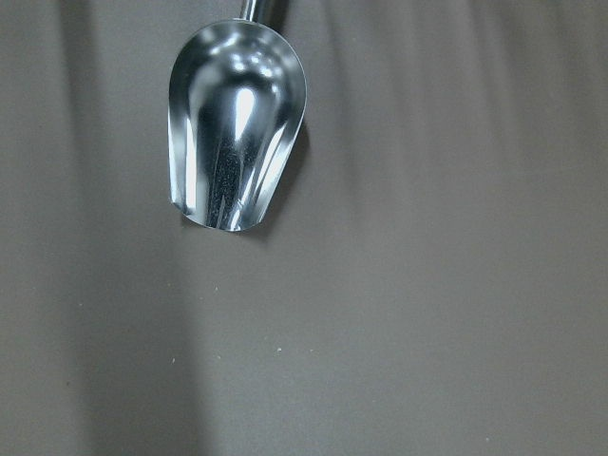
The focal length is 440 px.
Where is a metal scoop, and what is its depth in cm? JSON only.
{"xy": [237, 89], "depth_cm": 31.8}
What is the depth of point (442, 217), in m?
0.357
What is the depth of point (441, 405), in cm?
35.1
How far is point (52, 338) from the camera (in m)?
0.330
